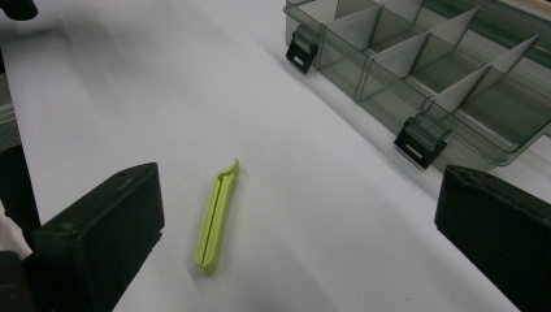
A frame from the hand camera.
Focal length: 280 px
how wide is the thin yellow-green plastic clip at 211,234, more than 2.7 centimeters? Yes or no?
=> no
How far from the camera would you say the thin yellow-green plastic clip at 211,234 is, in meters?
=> The thin yellow-green plastic clip at 211,234 sits about 0.146 meters away.
